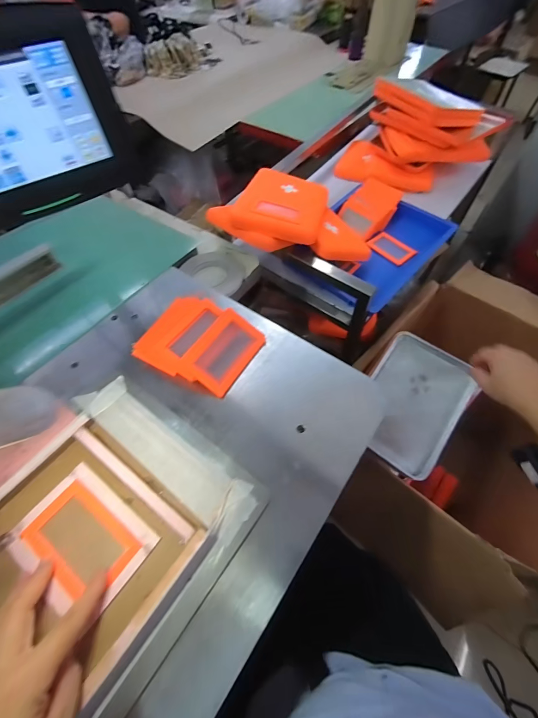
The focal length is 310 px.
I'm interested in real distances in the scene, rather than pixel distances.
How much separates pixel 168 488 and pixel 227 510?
0.216ft

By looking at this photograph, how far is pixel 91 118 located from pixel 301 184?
0.495 metres

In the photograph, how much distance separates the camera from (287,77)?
1.172 metres

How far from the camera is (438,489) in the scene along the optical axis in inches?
36.01

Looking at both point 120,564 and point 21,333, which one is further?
point 21,333

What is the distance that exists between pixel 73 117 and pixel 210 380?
29.7cm

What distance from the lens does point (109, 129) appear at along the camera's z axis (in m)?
0.938

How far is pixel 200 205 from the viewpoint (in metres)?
1.082

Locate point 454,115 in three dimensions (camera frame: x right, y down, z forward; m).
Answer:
(0.446, -0.585, 0.738)

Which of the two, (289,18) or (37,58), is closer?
(37,58)

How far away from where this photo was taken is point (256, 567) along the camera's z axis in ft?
0.951

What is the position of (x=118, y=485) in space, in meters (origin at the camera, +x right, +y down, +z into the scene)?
(-0.158, 0.133, 0.323)

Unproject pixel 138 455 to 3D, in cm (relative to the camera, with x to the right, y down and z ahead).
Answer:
(-14.4, 10.7, 34.1)

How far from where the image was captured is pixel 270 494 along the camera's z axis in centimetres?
32.1

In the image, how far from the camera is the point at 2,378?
0.447m

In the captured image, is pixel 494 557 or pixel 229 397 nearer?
pixel 229 397

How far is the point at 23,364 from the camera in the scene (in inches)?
18.88

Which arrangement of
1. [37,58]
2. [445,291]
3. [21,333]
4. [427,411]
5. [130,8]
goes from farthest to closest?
[130,8] > [445,291] > [427,411] > [21,333] > [37,58]

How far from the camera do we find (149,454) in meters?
0.342

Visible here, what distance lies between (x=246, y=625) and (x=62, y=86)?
50.6 centimetres

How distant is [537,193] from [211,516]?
70.35 inches

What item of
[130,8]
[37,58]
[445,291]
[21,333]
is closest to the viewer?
[37,58]

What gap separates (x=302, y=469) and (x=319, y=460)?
23 mm
